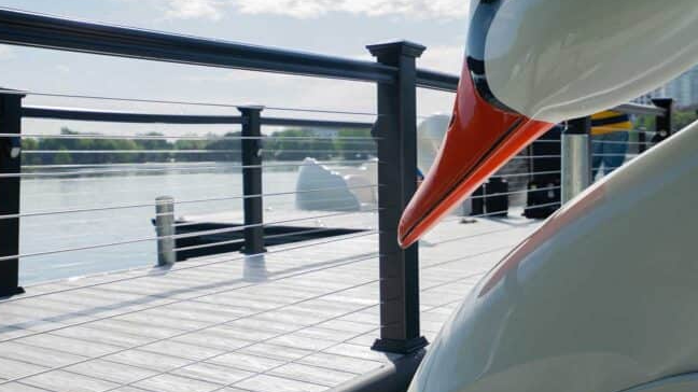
Operator: How wide do my fingers need to spread to hold the railing post seen at 398,197?
Robot: 0.12 metres
Operator: Okay, the swan head seen at 604,0 versus the railing top rail seen at 120,42: which one's closer to the camera?
Robot: the swan head
Operator: What is the longest measurement of the railing post seen at 398,197?
Robot: 1.10 metres
Operator: Depth to the railing post seen at 398,197, please.
Robot: 2.96 metres
